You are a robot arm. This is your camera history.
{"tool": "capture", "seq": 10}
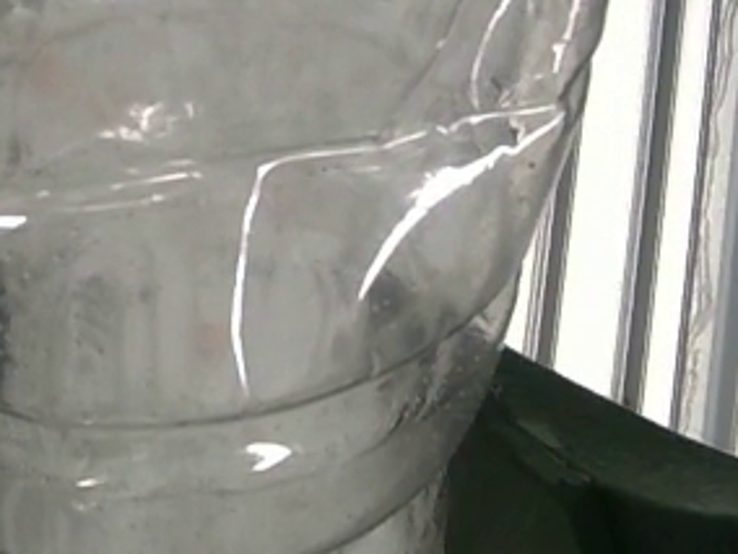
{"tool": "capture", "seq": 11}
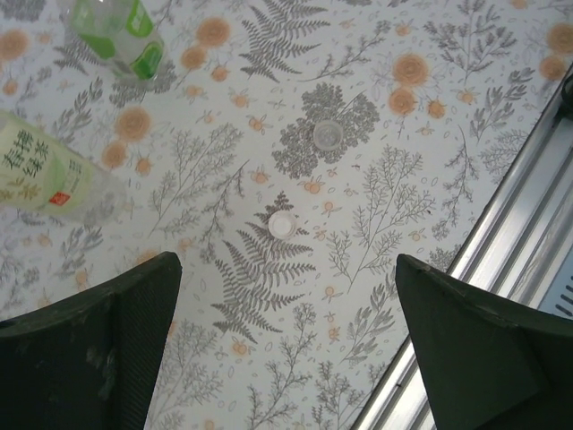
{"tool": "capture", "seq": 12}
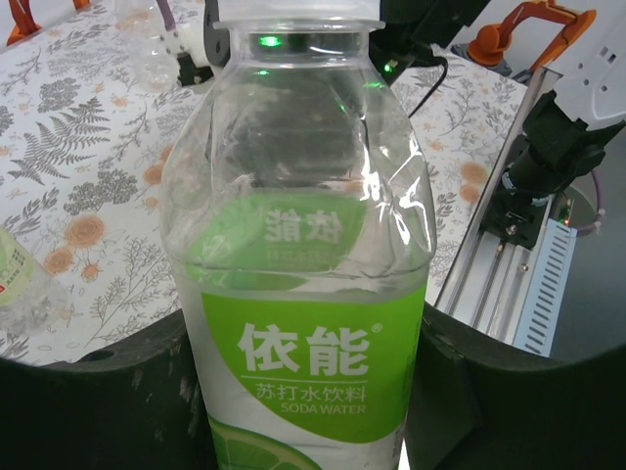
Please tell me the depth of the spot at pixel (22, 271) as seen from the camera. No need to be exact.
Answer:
0.31 meters
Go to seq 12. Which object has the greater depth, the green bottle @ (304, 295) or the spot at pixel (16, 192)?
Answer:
The spot at pixel (16, 192)
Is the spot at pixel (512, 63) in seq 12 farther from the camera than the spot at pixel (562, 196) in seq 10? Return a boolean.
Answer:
True
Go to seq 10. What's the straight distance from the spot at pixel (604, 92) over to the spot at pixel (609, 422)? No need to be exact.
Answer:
0.28 meters
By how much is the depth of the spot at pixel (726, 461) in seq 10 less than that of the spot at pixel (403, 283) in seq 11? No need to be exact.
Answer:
0.05 meters
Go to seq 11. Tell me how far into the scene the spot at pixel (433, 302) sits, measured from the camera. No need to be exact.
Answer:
0.11 meters
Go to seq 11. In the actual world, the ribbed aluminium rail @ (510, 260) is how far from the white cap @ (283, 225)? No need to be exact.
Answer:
0.24 meters
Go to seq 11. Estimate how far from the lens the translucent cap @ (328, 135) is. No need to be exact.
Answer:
0.38 meters
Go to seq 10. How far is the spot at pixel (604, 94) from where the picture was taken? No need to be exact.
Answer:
0.36 meters
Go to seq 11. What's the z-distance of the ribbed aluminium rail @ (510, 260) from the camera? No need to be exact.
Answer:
0.36 meters
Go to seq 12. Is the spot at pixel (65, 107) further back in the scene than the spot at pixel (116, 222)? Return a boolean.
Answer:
True
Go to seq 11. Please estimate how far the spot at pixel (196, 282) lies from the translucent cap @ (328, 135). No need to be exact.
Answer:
0.21 meters
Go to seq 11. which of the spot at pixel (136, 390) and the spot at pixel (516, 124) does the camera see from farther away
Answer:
The spot at pixel (516, 124)
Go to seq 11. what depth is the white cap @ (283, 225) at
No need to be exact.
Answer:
0.37 meters
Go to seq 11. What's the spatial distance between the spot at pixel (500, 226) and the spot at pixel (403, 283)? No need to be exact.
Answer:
0.29 meters
